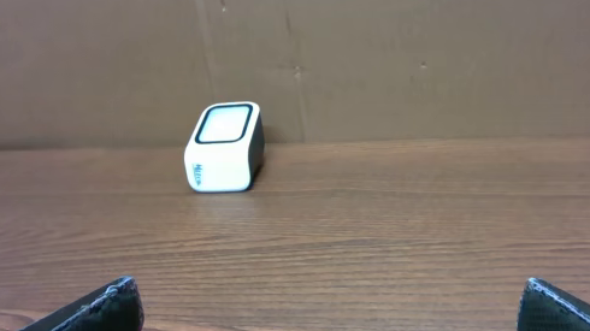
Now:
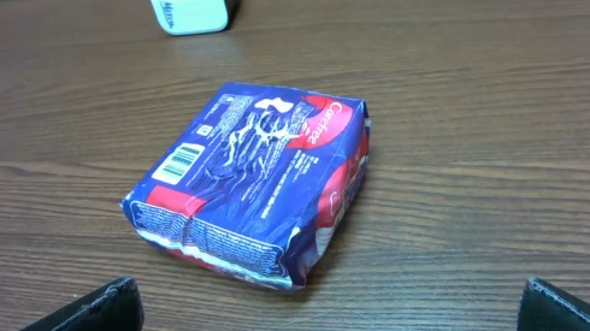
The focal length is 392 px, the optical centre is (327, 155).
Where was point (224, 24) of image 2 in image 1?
[246, 185]
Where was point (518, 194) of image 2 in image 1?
out of view
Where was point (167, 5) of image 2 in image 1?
[198, 166]
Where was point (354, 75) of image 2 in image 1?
[363, 242]
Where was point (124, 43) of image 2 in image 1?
[153, 196]
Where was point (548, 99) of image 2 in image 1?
[548, 277]
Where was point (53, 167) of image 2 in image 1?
hidden
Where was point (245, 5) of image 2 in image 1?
[266, 168]
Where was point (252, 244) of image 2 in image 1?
out of view
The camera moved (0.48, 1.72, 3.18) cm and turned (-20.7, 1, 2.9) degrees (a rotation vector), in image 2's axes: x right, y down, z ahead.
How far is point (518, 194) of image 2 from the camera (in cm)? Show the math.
In image 1: out of view, so can't triangulate
Depth by eye ≈ 26.2 cm
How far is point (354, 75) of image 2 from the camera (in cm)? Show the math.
In image 1: (363, 242)
Lens distortion: small
Corrected for the turn = (363, 242) rotated by (20.7, -1, -2.9) degrees = (356, 97)
Shift in y = 97 − 75 = 22 px
Pixels from centre = 97 − 155 = -58 px
Depth = (focal length × move down − pixels from centre × move ahead) / shift = (392 × 1.72 − (-58) × 3.18) / 22 = (674.24 − (-184.44)) / 22 = 858.68 / 22 = 39.0 cm
